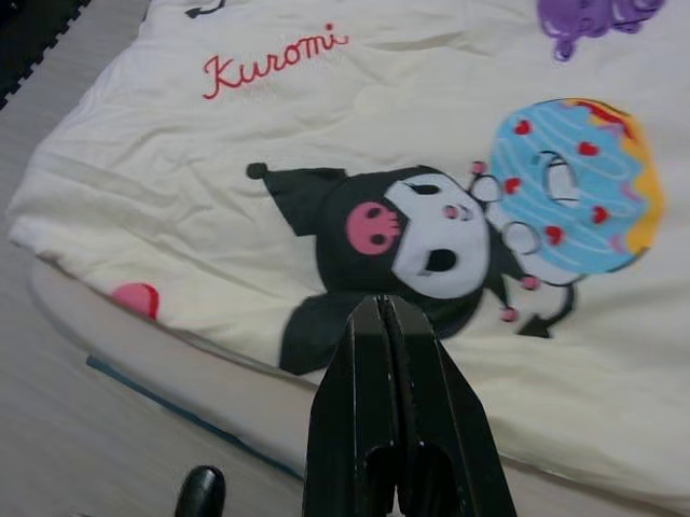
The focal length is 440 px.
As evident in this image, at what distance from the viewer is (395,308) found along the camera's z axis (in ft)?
0.313

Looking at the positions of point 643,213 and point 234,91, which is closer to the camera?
point 643,213

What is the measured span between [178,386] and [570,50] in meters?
0.423

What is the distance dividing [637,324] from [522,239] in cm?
8.6

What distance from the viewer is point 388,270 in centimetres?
32.0

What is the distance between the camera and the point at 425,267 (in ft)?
1.024

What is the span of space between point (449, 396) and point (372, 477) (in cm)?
1.8

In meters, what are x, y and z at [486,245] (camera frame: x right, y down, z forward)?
(0.097, -0.008, 0.307)

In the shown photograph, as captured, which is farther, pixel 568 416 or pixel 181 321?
pixel 181 321

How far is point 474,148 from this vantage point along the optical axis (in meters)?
0.340

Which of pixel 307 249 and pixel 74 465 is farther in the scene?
pixel 74 465

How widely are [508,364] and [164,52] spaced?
429 mm

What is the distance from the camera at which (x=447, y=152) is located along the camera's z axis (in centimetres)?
34.3

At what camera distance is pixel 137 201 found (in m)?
0.381

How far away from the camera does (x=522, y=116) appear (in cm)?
34.1

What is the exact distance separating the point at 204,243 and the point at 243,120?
0.118m

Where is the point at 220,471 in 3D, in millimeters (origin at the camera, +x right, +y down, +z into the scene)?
(-219, 376, 779)

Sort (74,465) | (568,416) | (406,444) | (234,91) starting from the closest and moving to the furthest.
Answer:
1. (406,444)
2. (568,416)
3. (234,91)
4. (74,465)

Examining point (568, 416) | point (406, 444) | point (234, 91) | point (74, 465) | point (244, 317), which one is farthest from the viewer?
point (74, 465)

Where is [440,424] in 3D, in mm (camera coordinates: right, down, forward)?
(15, 26, 69)

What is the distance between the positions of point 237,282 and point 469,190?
7.47 inches

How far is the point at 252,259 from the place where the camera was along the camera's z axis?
0.350 metres

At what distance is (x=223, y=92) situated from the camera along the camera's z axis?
40.9cm
